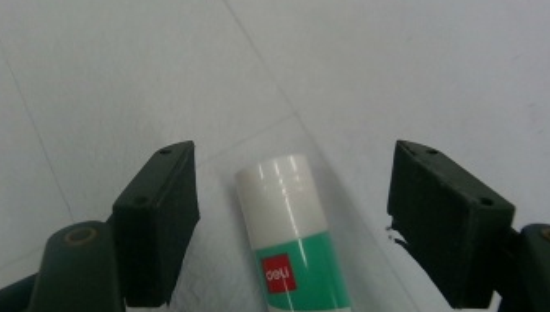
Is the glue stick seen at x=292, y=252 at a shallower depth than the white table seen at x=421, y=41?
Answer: yes
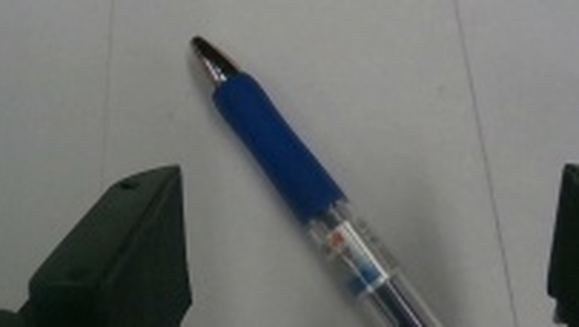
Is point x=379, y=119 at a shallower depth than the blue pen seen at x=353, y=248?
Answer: no
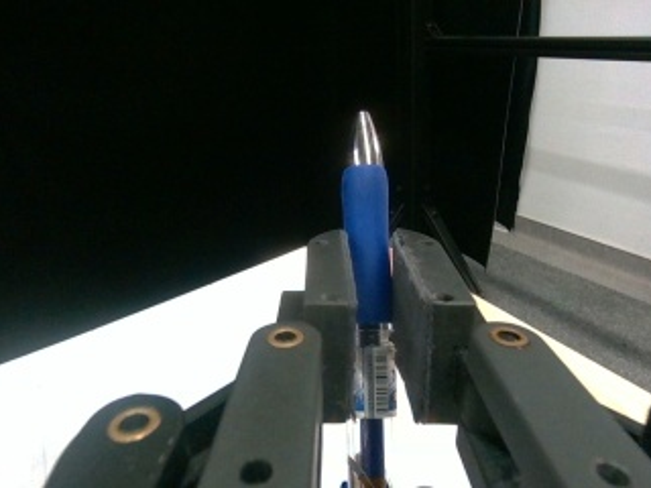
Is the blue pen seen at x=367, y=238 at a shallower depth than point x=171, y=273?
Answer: yes
